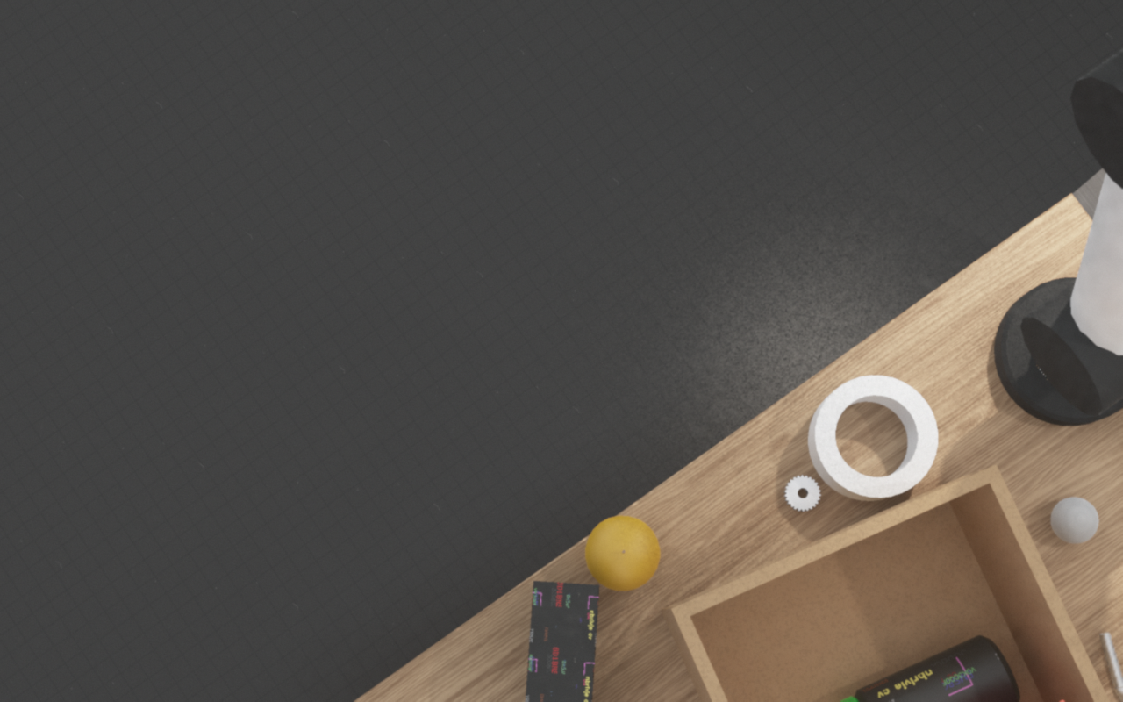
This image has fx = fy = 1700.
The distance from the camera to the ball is 1.6 metres.
